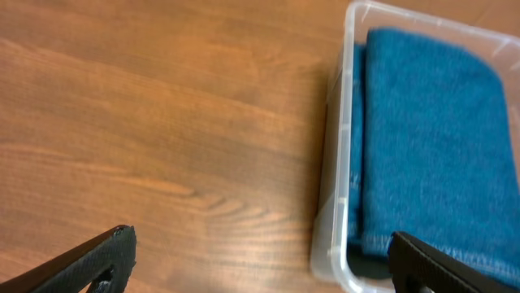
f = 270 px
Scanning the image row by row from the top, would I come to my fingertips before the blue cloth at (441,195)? No.
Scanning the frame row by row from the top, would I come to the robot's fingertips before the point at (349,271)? Yes.
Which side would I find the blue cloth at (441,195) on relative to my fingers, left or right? Right.
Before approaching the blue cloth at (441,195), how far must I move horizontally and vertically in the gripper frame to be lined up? Right by 192 mm, then down by 96 mm.
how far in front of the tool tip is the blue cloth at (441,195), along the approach 156 mm.
